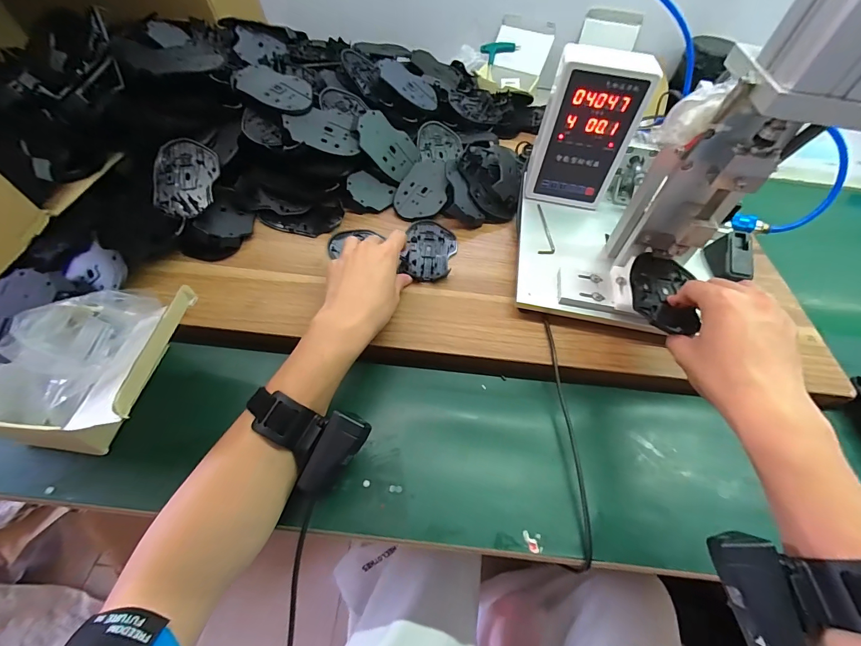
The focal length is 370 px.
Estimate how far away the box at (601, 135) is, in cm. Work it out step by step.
Edge pixels: (617, 49), (569, 205)
True size ~ 21.4 cm
Apparent size = sqrt((617 - 569)**2 + (205 - 49)**2) = 163 px
Depth = focal length * true size / apparent size = 370 * 21.4 / 163 = 48.6 cm
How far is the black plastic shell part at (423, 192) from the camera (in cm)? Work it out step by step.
Edge pixels: (423, 158), (423, 218)
True size ~ 9.0 cm
Apparent size = 218 - 158 = 60 px
Depth = focal length * true size / apparent size = 370 * 9.0 / 60 = 55.5 cm
